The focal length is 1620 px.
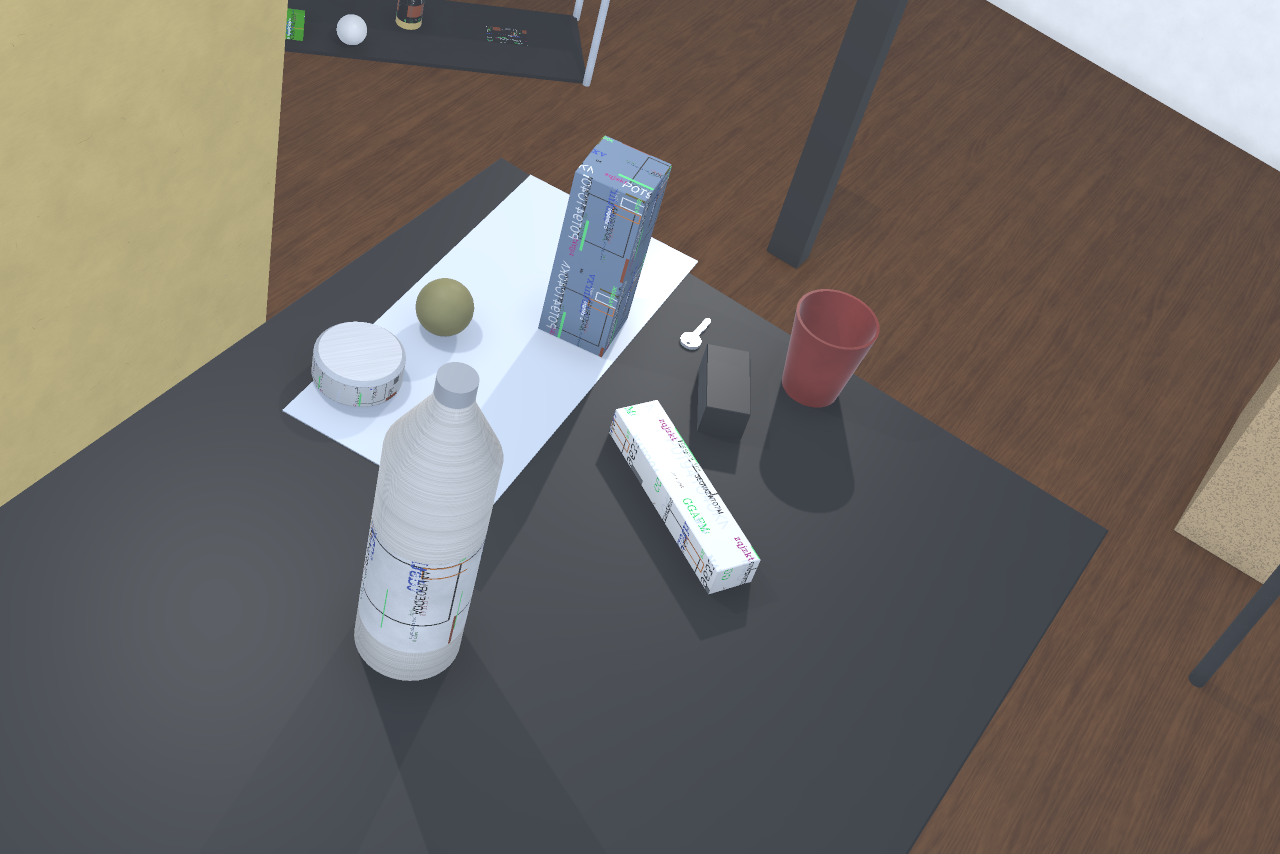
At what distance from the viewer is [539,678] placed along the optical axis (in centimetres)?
134.2

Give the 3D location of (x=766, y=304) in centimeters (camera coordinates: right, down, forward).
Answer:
(23.4, -22.7, 299.9)

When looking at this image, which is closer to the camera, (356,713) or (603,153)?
(356,713)

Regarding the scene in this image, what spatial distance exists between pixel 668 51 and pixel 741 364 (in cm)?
203.8

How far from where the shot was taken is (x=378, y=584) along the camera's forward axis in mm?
1241

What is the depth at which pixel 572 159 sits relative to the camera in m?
3.167

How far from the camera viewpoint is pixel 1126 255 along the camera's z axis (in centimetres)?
335.2

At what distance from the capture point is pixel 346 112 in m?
3.113

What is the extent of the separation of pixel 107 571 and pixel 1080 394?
212.1cm

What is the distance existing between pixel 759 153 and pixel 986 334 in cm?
61.2

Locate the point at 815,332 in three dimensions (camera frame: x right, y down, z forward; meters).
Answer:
(0.178, -0.096, 1.642)

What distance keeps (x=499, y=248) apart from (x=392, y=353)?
23.5 centimetres

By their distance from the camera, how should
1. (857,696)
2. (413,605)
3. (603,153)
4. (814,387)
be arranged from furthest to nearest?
(814,387) → (603,153) → (857,696) → (413,605)

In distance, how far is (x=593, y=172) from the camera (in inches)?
58.33

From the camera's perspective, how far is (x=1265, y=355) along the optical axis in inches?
126.94

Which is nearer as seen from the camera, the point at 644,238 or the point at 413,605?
the point at 413,605

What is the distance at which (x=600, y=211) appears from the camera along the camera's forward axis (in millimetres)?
1496
